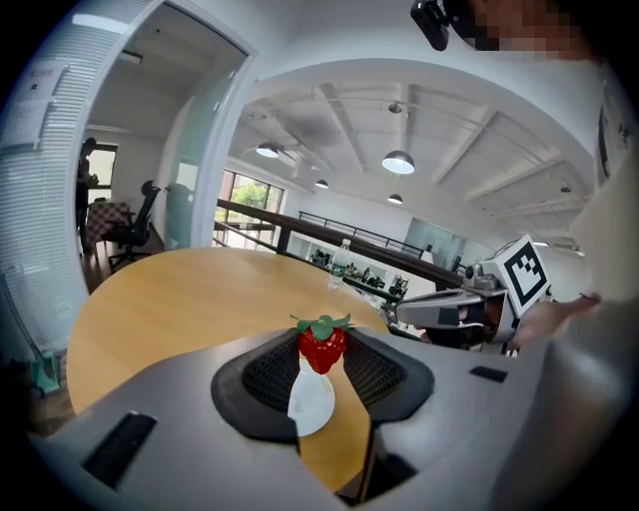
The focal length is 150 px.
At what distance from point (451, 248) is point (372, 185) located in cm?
406.3

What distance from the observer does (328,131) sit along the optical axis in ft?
11.52

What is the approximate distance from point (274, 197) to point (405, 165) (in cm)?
543.7

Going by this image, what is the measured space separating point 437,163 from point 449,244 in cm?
320.0

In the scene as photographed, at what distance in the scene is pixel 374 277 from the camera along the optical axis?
527.8cm

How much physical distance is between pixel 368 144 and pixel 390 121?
4.212 feet

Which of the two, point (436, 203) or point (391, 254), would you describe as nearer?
point (391, 254)

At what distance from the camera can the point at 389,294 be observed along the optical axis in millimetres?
732

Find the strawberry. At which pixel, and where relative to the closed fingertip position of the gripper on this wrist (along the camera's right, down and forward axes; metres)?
[322,346], offset (-0.006, 0.012, -0.012)

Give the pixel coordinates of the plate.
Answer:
(312, 400)

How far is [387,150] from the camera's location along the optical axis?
383.1 centimetres

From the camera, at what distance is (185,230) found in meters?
1.06

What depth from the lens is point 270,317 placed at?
0.40 m

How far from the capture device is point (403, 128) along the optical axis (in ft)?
8.26

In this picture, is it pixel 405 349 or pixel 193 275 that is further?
pixel 193 275

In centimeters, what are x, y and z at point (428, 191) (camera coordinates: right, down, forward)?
(404.9, -238.3, 465.2)

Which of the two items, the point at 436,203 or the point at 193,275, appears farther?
the point at 436,203

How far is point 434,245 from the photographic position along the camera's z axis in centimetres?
515.8

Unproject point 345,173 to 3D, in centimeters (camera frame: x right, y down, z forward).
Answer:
(105.3, -331.9, 561.6)
